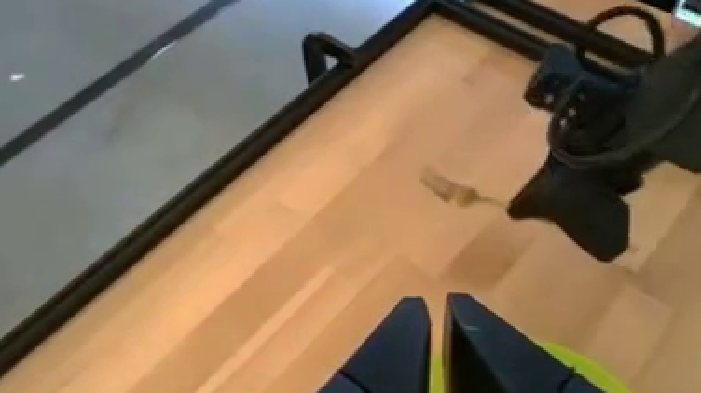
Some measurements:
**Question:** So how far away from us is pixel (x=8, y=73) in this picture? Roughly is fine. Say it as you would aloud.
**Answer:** One hundred eighty-seven centimetres

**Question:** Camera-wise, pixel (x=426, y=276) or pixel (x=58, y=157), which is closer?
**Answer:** Pixel (x=426, y=276)

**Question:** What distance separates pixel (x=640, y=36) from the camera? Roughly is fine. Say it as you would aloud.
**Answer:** Seventy-five centimetres

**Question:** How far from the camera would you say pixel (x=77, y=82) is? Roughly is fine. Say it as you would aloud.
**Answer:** One hundred eighty-three centimetres

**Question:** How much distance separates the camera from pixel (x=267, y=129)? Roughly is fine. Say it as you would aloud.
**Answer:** Sixty-eight centimetres

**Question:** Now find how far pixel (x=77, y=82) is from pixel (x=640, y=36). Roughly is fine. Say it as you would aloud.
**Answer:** One hundred sixty-one centimetres

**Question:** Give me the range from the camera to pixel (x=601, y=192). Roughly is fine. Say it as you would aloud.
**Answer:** Thirty-nine centimetres

